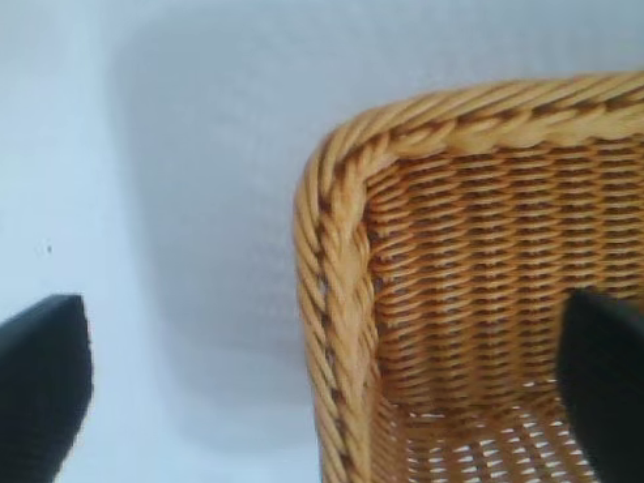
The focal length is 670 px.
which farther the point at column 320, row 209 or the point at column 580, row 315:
The point at column 320, row 209.
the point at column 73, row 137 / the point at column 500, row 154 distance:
17.2 centimeters.
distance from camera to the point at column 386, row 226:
27.7 centimeters.
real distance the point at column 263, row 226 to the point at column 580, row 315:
18.5 centimeters.
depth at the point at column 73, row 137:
26.6 centimeters.
